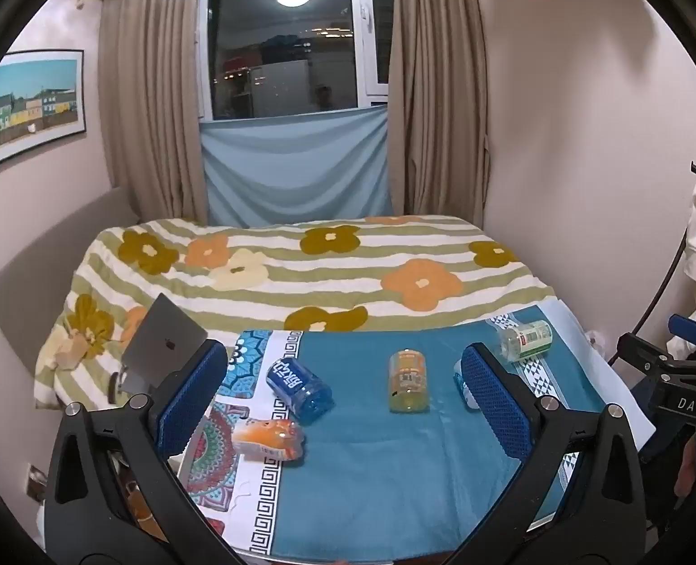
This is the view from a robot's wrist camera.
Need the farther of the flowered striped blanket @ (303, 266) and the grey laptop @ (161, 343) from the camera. flowered striped blanket
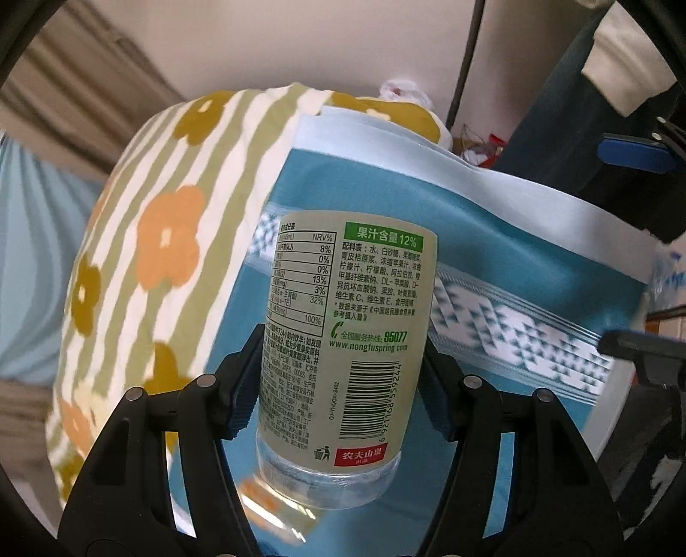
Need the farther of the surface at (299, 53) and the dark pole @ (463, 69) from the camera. surface at (299, 53)
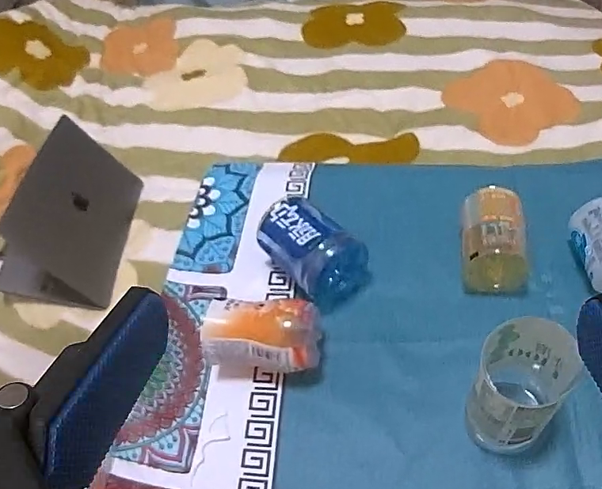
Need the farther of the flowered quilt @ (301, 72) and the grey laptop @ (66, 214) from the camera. flowered quilt
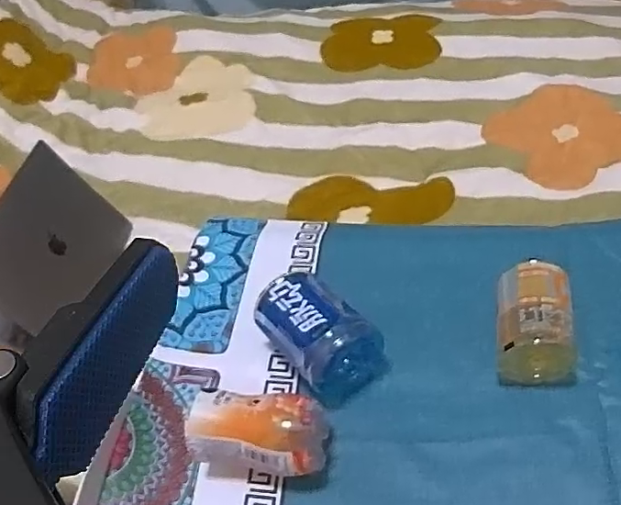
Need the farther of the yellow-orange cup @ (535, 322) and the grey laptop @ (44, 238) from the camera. grey laptop
